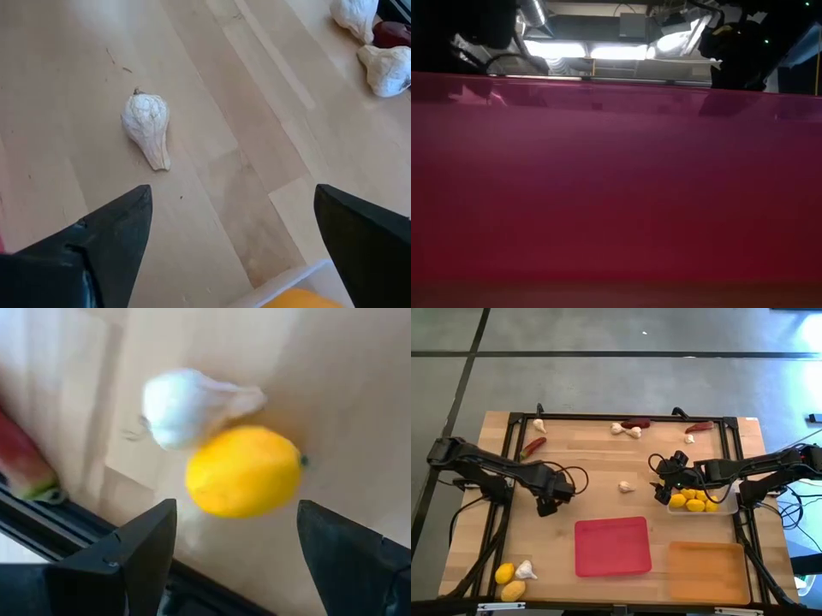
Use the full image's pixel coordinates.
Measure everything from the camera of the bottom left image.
the garlic bulb located at (183, 405) camera range (centimetres)	14.2
finger alignment to the lemon located at (244, 472) (centimetres)	right: 1.0, up: 0.4
lateral correction for the garlic bulb located at (183, 405)	left
the lemon located at (244, 472) forward separation from fingertips along the approach axis (centimetres)	3.3
Fingers up or down in cam image for the garlic bulb located at (183, 405)	up
